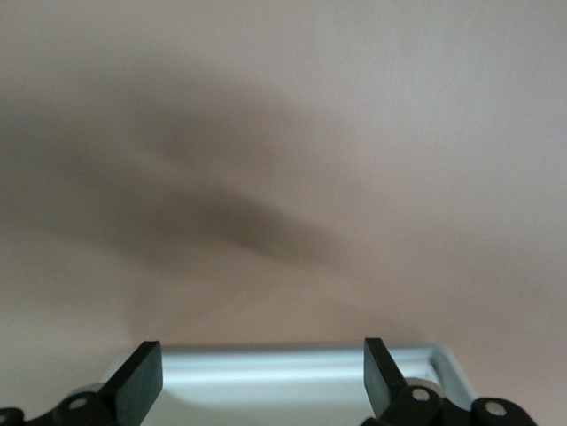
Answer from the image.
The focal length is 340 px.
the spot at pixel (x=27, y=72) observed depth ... 227 mm
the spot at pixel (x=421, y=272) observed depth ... 269 mm
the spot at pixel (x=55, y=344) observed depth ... 316 mm
